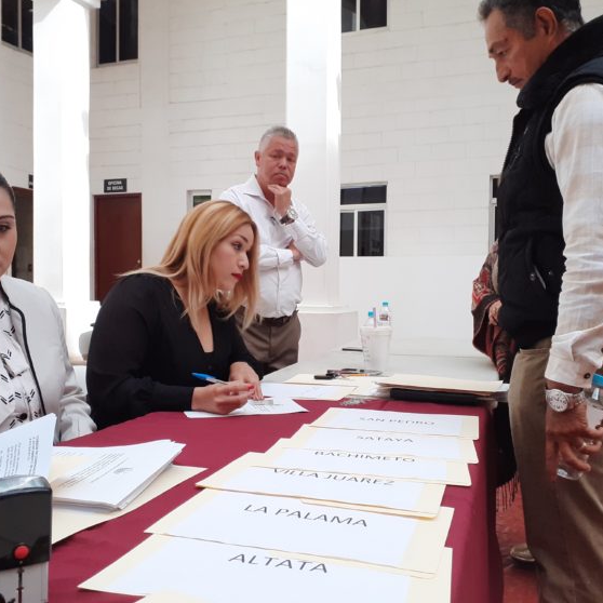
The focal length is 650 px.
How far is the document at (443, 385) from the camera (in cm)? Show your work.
Endpoints: (378, 379), (507, 389)
Actual size ≈ 35.0 cm
Apparent size = √((507 − 378)² + (389 − 379)²) = 129 px
Depth = focal length × actual size / apparent size = 650 × 35.0 / 129 = 176.4 cm
